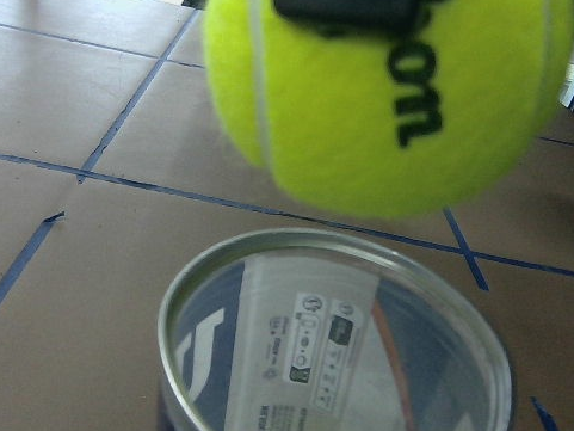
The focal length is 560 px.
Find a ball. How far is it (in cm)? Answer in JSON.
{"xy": [366, 123], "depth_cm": 9.8}
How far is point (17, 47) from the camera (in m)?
0.846
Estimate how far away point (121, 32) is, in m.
1.006
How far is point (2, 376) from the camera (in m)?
0.340
